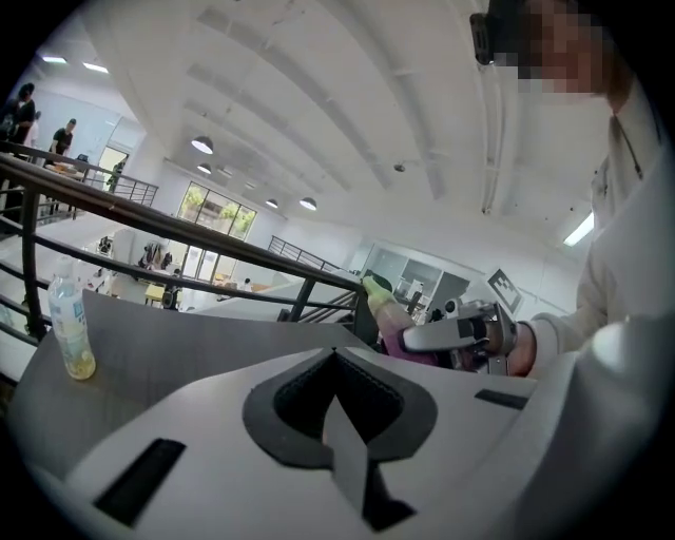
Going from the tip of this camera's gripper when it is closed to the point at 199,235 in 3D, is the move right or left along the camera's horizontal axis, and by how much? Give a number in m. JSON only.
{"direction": "left", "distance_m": 0.499}

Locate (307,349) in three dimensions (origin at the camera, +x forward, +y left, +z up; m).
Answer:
(0.586, 0.100, -0.320)

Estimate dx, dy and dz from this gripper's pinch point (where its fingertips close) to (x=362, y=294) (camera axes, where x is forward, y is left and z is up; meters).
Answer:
(0.984, -0.199, -0.128)

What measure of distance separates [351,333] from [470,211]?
12.952 ft

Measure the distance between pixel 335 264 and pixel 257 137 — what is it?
189.16 inches

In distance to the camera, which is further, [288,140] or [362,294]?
[288,140]

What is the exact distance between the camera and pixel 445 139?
186.9 cm

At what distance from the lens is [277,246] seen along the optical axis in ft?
23.096

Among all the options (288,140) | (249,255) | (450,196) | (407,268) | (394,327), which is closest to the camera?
(394,327)

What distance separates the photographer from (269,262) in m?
0.717

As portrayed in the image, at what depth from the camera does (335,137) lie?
316.7cm

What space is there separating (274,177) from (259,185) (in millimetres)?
785

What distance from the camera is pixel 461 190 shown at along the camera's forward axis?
2.668 meters

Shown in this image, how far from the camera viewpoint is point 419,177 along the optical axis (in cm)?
315.6

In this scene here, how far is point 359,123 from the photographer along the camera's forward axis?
254.0cm

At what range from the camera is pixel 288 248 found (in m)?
6.651

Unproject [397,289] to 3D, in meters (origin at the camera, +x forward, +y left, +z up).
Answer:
(5.259, -2.227, -0.714)

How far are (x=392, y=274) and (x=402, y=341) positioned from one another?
5.692 metres

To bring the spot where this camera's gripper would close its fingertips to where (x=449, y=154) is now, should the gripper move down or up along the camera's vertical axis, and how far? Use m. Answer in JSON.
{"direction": "up", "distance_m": 2.100}

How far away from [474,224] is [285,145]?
538.0 centimetres

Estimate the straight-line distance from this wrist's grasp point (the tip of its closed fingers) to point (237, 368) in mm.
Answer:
406

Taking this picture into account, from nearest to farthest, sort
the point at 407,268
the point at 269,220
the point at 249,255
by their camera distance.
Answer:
1. the point at 249,255
2. the point at 407,268
3. the point at 269,220

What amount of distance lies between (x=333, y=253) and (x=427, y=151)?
12.806 ft

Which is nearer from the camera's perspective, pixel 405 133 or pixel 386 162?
pixel 405 133

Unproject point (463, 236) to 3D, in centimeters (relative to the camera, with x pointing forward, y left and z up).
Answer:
(285.8, -284.4, 70.2)

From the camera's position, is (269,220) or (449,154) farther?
(269,220)

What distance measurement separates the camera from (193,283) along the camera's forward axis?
534 mm
